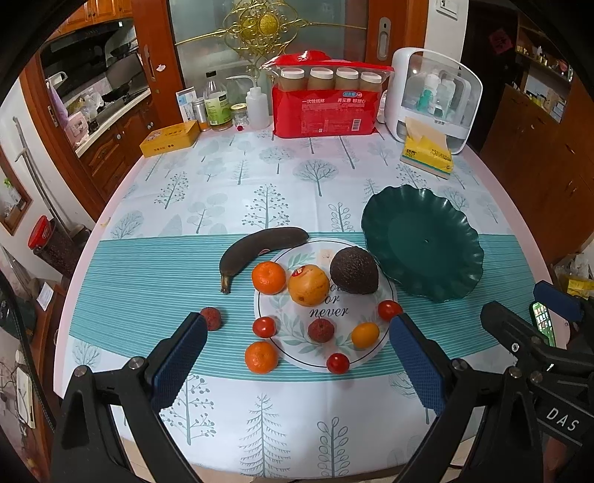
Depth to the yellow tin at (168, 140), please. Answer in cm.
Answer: 53.3 centimetres
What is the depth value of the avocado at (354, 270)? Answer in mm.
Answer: 279 millimetres
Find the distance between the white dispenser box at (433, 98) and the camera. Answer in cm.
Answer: 45.5 centimetres
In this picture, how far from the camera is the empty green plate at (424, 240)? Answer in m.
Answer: 0.351 metres
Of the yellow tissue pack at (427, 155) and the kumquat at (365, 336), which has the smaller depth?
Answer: the kumquat
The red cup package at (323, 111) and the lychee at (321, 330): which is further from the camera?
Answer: the red cup package
